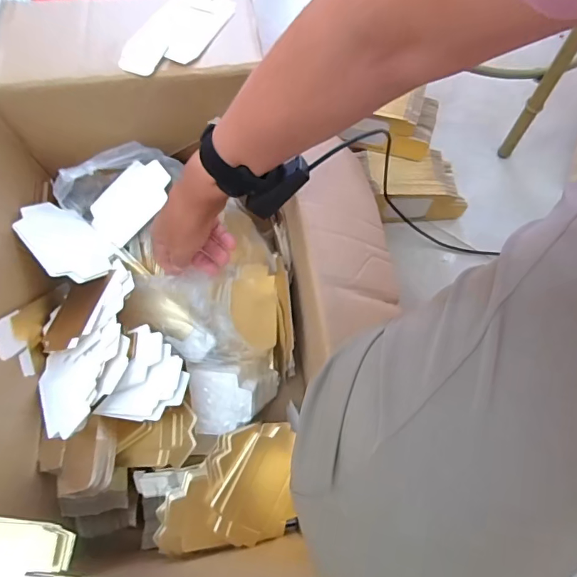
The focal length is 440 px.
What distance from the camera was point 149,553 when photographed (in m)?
0.54

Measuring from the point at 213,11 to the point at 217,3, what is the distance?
0.02 m

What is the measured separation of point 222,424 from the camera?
53.2 cm

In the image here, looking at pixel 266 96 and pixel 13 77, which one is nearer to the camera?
pixel 266 96

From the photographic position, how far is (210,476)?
1.629 ft

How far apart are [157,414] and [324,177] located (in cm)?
32.0

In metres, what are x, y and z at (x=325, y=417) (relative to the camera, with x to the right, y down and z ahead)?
(0.020, 0.071, 0.247)

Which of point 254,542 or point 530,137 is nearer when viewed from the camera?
point 254,542

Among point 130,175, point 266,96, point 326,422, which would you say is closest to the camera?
point 326,422

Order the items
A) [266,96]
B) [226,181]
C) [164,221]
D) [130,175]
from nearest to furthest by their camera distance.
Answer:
1. [266,96]
2. [226,181]
3. [164,221]
4. [130,175]

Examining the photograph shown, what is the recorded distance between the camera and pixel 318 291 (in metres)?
0.43

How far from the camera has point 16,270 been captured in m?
0.53

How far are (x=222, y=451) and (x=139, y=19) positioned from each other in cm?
52.8

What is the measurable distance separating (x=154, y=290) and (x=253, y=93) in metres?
0.29

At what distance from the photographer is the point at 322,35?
277 millimetres

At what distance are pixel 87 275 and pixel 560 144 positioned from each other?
816 millimetres

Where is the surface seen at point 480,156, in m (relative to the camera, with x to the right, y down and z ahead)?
(0.345, -0.237, 0.798)

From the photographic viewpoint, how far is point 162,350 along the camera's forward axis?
1.669 feet

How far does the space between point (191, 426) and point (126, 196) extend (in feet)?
1.01

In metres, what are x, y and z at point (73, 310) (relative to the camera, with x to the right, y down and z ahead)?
(-0.266, 0.027, 0.549)

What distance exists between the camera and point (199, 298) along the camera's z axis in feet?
1.73

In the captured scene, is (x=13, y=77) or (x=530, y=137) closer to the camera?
(x=13, y=77)

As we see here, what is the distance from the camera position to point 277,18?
109.1 centimetres
